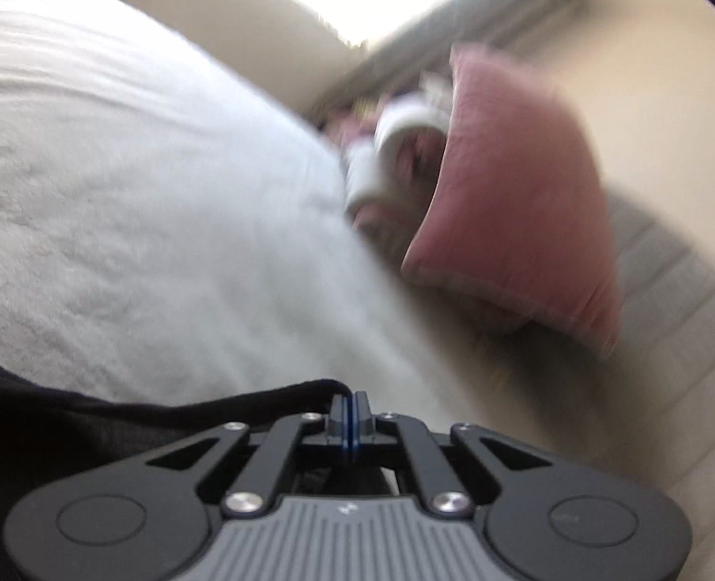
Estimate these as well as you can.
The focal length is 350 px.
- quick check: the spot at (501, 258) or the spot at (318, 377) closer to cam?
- The spot at (318, 377).
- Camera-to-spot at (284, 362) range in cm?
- 21.7 cm.
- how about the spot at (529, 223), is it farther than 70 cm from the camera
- No.
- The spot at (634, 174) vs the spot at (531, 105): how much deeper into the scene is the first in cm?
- 35.9 cm.
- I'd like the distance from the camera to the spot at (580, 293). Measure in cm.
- 46.8 cm.
